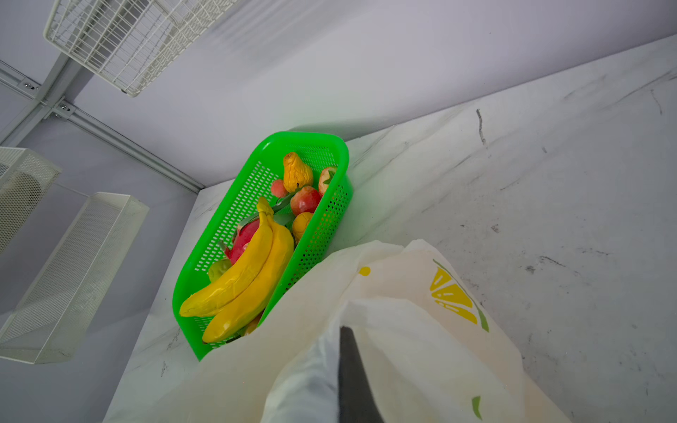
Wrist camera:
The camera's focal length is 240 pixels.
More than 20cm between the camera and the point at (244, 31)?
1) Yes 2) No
1)
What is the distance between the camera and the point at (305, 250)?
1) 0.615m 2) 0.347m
2)
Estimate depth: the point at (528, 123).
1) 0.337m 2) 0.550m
1)
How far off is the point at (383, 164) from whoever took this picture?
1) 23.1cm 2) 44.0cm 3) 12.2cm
2)
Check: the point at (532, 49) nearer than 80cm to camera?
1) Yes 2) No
1)
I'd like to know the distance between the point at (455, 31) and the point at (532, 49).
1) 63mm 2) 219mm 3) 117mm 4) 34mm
3)
